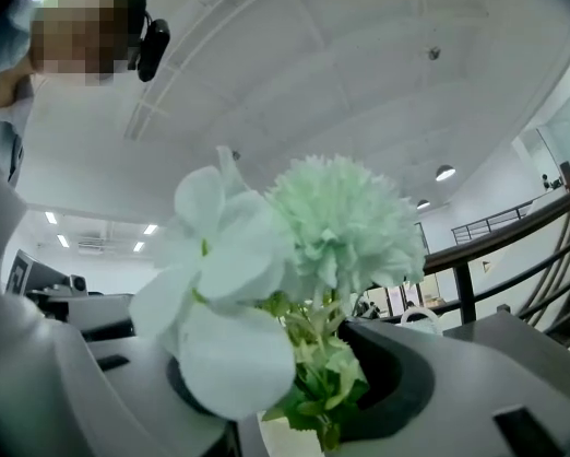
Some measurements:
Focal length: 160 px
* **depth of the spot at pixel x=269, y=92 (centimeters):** 207.4
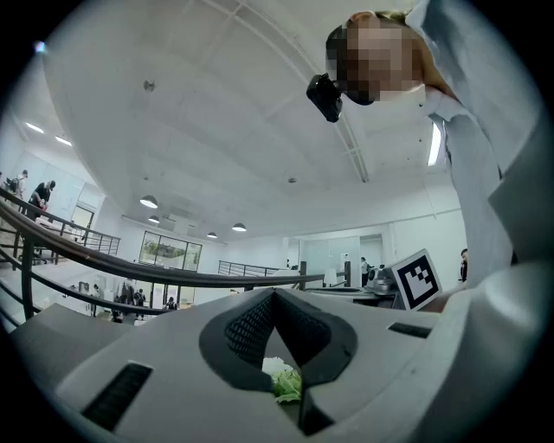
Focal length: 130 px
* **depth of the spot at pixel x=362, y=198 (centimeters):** 312.5
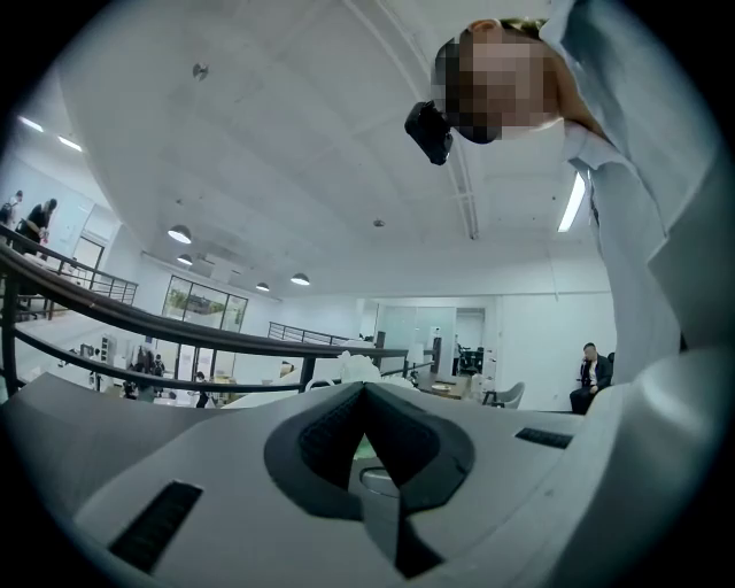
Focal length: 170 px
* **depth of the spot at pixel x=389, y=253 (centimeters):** 435.8
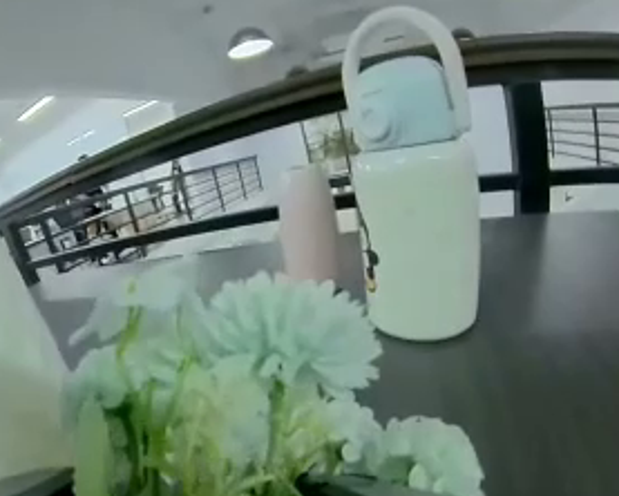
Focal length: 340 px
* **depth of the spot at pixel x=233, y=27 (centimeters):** 509.7
